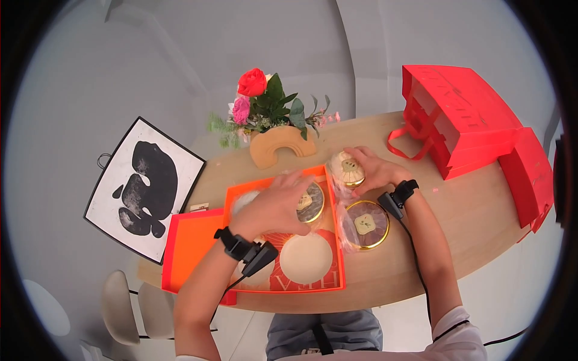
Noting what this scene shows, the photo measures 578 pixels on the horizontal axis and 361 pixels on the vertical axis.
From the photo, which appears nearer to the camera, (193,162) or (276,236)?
(276,236)

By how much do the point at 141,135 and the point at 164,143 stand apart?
0.388 feet

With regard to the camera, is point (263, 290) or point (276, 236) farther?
point (276, 236)

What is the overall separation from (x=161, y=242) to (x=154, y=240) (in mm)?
32

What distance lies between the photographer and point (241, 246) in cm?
25.2

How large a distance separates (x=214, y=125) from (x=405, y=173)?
512mm

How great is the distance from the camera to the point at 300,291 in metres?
0.34

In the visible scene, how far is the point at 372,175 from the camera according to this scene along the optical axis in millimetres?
391

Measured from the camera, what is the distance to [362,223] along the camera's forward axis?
0.38 metres

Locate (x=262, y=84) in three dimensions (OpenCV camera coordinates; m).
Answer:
(-0.046, -0.181, 0.310)

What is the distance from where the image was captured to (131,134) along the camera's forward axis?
1.783 feet

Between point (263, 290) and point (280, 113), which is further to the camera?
point (280, 113)

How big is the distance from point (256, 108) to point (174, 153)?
1.470 ft

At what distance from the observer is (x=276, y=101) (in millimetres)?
398

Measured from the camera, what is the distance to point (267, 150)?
0.56m

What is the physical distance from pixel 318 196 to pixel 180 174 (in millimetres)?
572

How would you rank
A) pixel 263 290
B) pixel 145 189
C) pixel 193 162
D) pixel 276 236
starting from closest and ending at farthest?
pixel 263 290
pixel 276 236
pixel 145 189
pixel 193 162

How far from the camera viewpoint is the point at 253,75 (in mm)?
296

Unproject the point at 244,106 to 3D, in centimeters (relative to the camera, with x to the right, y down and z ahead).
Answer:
(-10.3, -18.2, 41.6)

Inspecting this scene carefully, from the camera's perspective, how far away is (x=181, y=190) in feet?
2.20

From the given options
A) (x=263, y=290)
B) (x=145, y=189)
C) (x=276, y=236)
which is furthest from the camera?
(x=145, y=189)

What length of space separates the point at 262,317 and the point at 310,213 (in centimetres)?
109.5

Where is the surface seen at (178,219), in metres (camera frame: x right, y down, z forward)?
(-0.404, 0.142, 0.599)
